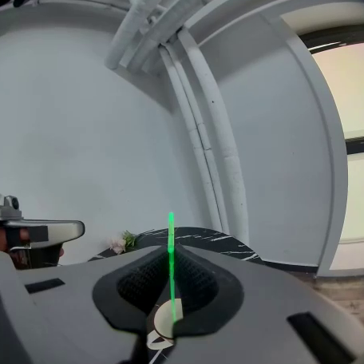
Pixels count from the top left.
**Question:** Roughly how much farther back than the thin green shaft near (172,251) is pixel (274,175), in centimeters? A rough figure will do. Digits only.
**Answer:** 61

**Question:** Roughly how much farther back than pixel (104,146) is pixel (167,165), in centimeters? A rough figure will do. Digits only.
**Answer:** 35

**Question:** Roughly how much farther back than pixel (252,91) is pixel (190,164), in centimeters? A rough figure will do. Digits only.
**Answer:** 51

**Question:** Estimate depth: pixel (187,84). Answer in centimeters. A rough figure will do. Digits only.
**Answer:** 67

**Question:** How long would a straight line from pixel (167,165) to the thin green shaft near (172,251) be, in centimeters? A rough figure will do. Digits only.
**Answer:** 94

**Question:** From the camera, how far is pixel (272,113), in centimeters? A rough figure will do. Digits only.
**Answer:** 61

